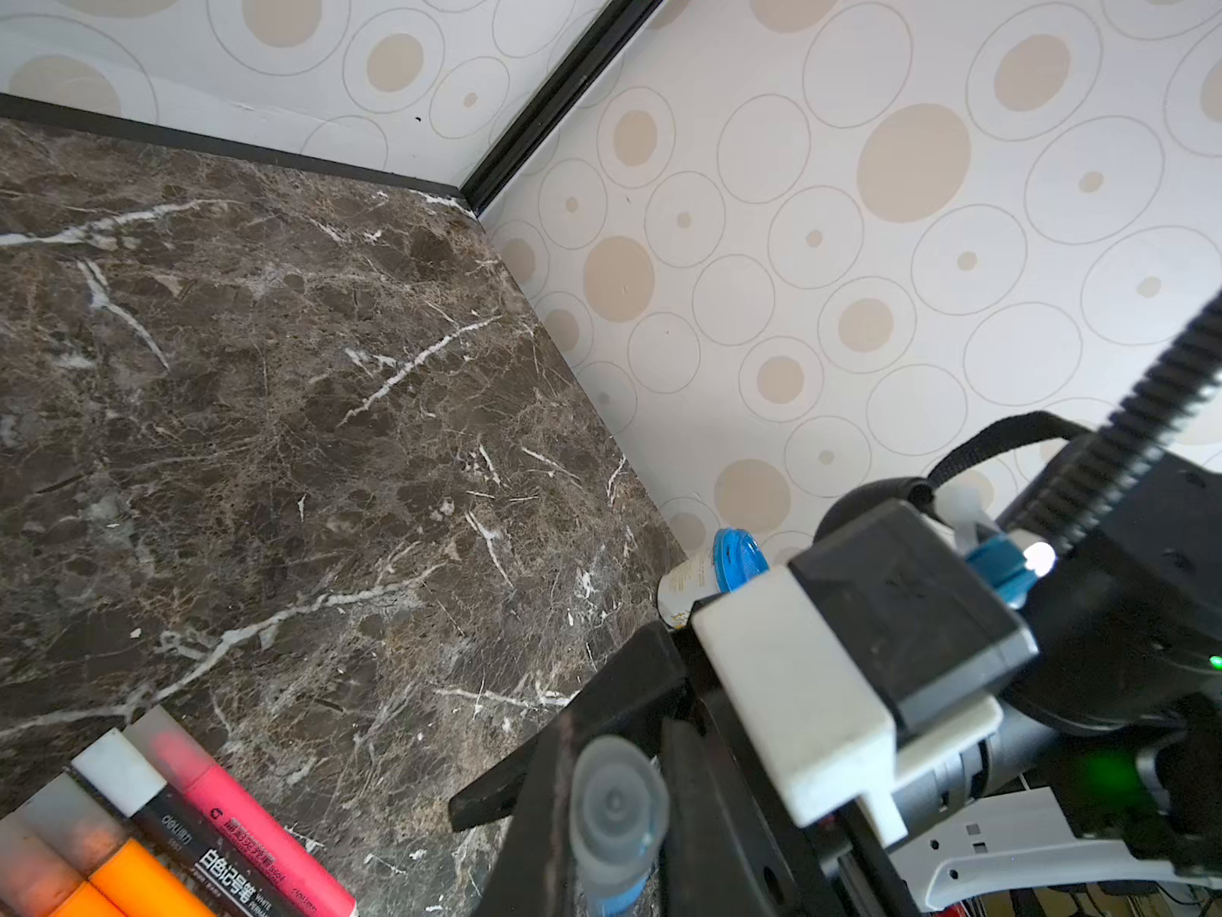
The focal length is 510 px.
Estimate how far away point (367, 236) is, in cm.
49.0
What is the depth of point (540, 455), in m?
0.543
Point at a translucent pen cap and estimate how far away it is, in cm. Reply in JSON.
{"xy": [64, 813], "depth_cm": 19.9}
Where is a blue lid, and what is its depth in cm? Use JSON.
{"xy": [741, 562], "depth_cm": 53.9}
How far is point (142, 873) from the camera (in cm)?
20.5
